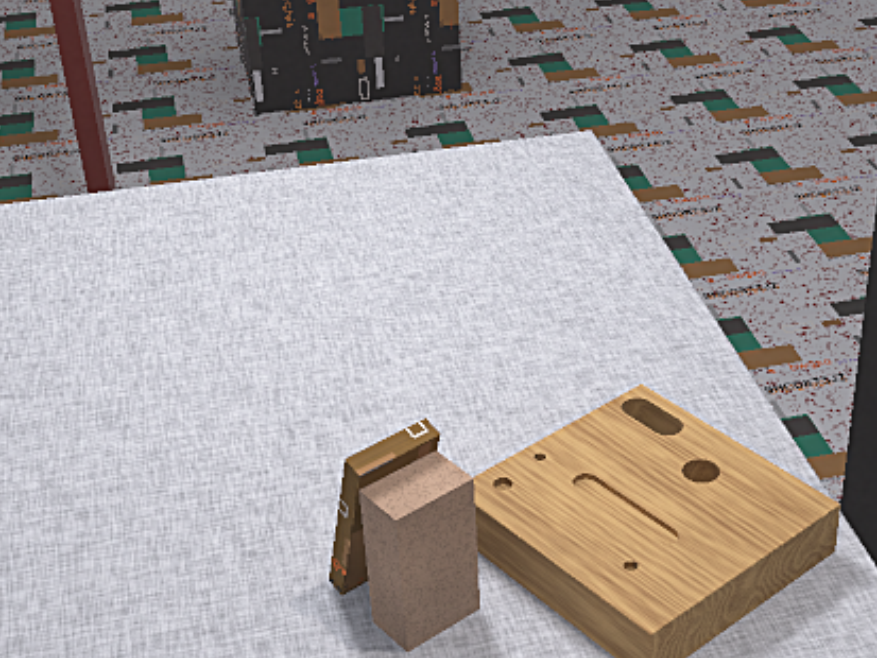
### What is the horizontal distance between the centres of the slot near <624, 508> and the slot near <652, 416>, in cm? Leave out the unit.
10.9

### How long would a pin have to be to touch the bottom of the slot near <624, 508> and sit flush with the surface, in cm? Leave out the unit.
0.5

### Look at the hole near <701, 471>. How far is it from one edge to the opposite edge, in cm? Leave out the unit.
2.8

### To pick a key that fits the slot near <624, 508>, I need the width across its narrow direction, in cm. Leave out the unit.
1.9

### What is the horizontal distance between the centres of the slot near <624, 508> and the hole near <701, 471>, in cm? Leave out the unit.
7.0

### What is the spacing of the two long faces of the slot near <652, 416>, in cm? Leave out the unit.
2.4

